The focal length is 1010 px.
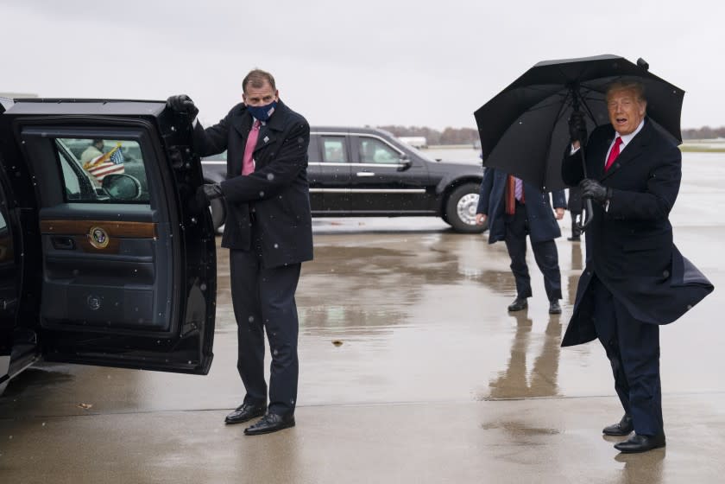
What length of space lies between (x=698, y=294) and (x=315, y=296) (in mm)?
5078

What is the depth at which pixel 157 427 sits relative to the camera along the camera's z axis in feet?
17.2

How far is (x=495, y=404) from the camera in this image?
5.62m

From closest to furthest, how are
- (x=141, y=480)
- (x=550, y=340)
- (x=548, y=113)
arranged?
1. (x=141, y=480)
2. (x=548, y=113)
3. (x=550, y=340)

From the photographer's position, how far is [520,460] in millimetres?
4660

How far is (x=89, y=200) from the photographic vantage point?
534 centimetres

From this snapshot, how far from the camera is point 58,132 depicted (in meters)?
4.89

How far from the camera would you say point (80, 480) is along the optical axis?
4.48 meters

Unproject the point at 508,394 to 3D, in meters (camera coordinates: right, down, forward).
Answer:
(0.84, 0.88, 5.84)

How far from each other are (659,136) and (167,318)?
8.53 feet

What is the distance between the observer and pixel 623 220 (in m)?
4.80

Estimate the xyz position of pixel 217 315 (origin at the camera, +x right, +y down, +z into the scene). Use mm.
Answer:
(-1235, 619, 8617)

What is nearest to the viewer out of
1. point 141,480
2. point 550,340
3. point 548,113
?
point 141,480

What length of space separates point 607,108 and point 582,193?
651mm

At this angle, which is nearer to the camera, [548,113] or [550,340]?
[548,113]

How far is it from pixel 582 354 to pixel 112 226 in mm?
3271

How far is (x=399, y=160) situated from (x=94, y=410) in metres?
9.75

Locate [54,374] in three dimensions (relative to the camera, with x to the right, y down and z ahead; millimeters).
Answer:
(-1929, 831, 6363)

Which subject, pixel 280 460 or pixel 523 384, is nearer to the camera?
pixel 280 460

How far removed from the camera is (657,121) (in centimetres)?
480

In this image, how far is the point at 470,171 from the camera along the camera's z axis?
590 inches

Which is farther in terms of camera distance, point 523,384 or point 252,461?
point 523,384

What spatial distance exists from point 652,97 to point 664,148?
25 cm
